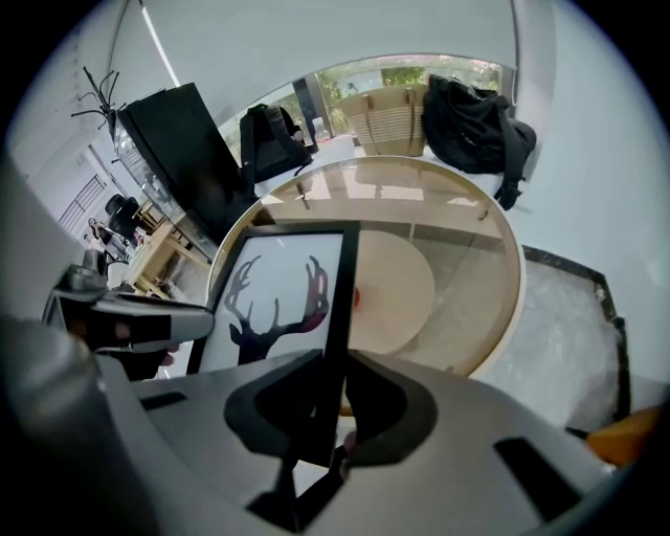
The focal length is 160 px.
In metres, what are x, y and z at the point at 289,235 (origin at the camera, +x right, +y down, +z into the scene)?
(-0.048, -0.036, 0.157)

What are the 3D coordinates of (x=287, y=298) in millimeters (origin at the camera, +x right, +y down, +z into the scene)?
(-42, 25, 132)

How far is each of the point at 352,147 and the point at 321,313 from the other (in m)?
0.708

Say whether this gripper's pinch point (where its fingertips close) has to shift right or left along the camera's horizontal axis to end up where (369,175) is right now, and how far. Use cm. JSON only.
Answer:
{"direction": "right", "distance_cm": 10.5}

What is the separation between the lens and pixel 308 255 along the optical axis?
0.472ft

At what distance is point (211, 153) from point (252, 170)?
22.9 centimetres

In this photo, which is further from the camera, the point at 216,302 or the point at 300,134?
the point at 300,134

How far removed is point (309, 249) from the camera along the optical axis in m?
0.146

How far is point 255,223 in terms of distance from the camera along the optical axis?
1.335ft

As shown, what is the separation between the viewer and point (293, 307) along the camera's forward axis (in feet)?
0.421

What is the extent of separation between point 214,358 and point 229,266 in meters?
0.097

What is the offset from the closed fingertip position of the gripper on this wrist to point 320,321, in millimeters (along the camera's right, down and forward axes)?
(-5, -12, 13)

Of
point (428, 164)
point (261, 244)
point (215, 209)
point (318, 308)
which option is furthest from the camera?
point (215, 209)

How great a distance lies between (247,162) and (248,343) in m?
0.845

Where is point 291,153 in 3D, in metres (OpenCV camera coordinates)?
(-0.208, -0.544, 0.625)

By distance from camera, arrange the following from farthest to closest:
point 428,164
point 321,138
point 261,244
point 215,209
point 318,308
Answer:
point 215,209
point 321,138
point 428,164
point 261,244
point 318,308

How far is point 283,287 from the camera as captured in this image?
0.136 m

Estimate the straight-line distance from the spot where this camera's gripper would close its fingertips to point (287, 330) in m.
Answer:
0.037

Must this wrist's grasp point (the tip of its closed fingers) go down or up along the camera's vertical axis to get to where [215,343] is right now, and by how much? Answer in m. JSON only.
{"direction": "down", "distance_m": 0.021}

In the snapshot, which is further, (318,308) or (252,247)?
(252,247)

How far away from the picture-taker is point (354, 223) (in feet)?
0.486

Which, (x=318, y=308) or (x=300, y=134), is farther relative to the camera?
(x=300, y=134)

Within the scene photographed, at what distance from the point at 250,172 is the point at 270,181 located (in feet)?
0.385

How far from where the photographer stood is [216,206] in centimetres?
63.2

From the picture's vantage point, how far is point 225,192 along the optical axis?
2.174 feet

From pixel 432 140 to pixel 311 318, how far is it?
2.080ft

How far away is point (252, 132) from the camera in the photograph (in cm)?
58.6
